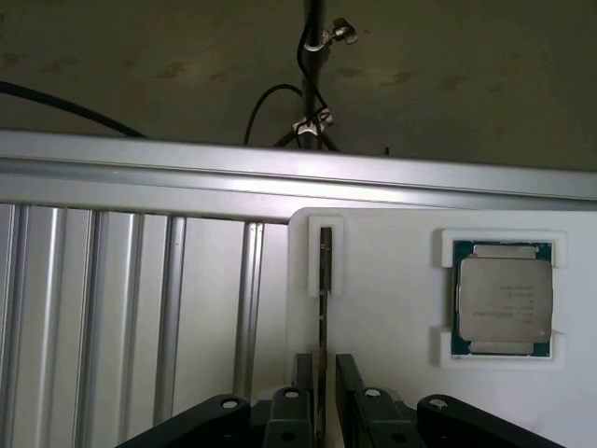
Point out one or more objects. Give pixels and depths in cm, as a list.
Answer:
- silver aluminium rail (279, 177): 18.9 cm
- ribbed metal counter (111, 298): 18.8 cm
- ram (323, 272): 15.7 cm

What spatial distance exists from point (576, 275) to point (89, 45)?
129.6cm

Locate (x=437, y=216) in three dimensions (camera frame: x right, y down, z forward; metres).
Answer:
(0.069, -0.006, 0.180)

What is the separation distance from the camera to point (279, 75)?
3.501ft

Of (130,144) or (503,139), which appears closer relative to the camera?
(130,144)

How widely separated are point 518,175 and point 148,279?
197 mm

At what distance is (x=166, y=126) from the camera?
1056 millimetres

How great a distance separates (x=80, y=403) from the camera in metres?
0.19

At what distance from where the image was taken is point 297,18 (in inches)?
42.42

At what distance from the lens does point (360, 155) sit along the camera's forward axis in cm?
18.9

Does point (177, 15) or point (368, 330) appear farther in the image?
point (177, 15)

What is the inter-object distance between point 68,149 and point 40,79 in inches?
45.33

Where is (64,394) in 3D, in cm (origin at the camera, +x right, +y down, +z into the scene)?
(-11.9, 8.5, 18.6)

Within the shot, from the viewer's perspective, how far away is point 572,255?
7.01 inches

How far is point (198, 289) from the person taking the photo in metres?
0.19

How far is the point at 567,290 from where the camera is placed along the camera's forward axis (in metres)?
0.18

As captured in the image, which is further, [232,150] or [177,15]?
[177,15]

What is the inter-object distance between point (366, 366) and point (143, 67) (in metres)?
1.15
